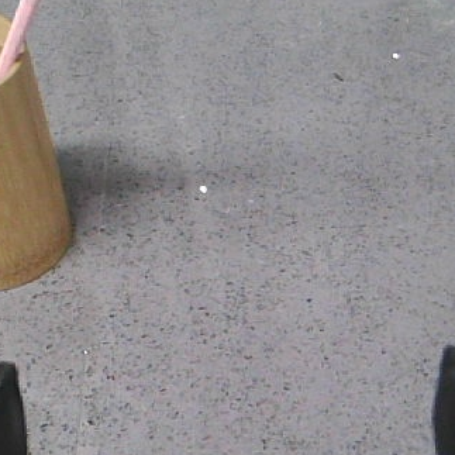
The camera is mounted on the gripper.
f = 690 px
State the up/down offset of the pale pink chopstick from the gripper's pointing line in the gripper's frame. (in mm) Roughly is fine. 52 up
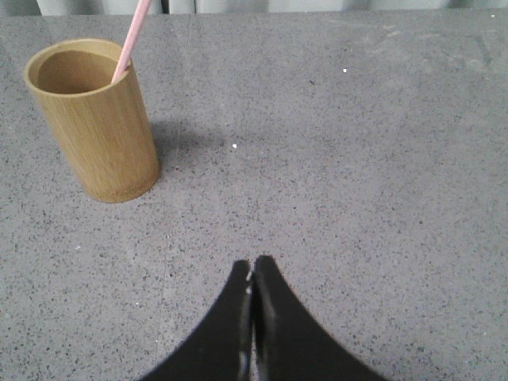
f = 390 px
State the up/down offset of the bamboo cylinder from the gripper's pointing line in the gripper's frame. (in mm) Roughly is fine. 12 up
